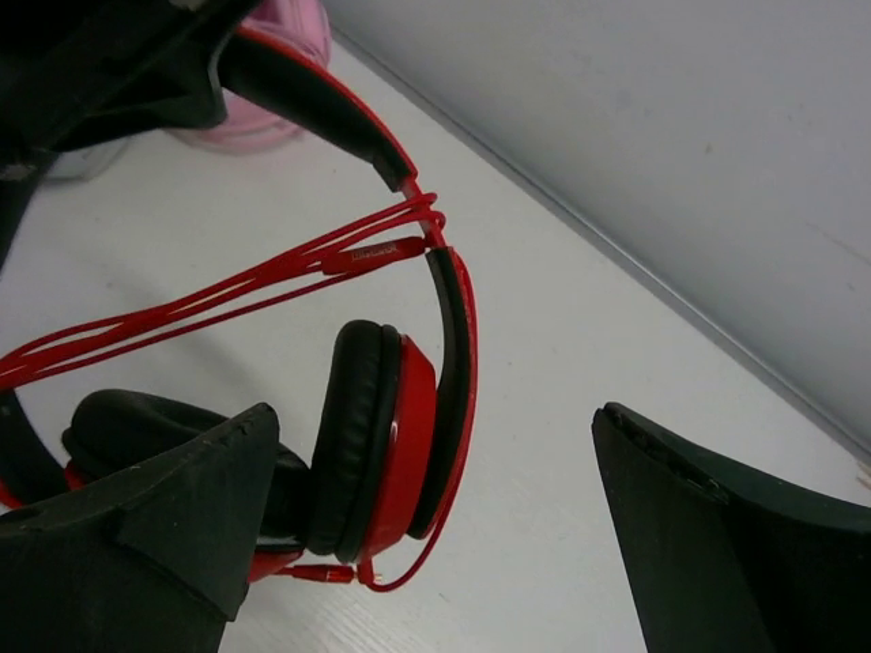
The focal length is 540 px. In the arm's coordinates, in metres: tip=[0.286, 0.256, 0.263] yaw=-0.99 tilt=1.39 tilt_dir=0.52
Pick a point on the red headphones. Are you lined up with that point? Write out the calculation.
Red headphones: pixel (379, 483)
Spot straight below the gripper: (408, 443)
Gap right in the image: about -0.008 m
Gap up in the image: about -0.012 m
Image right, in the arm's axes = (cos(yaw), sin(yaw)) = (cos(-0.99), sin(-0.99)) = (0.549, -0.836)
Image up, in the arm's axes = (-sin(yaw), cos(yaw)) = (0.836, 0.549)
Move = gap right * image right + gap up * image up = -0.008 * (0.549, -0.836) + (-0.012) * (0.836, 0.549) = (-0.014, 0.000) m
Target = tip + move = (0.286, 0.256) + (-0.014, 0.000) = (0.272, 0.256) m
Length of the move = sqrt((-0.014)^2 + 0.000^2) = 0.014 m
Lined up (within 0.02 m)? 0.014 < 0.02, so yes
